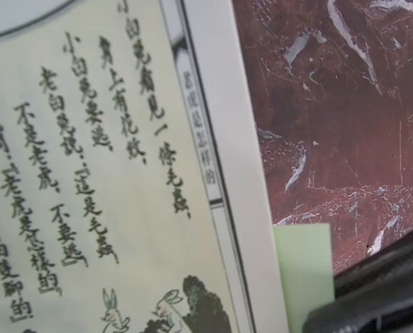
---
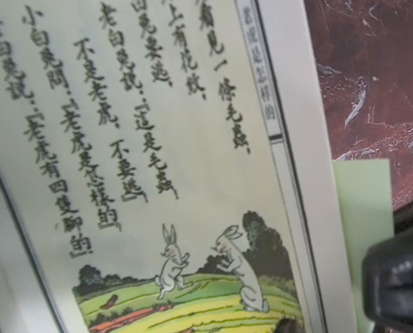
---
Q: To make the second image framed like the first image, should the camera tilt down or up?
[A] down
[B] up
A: [B]
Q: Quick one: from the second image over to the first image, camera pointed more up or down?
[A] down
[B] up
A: [B]
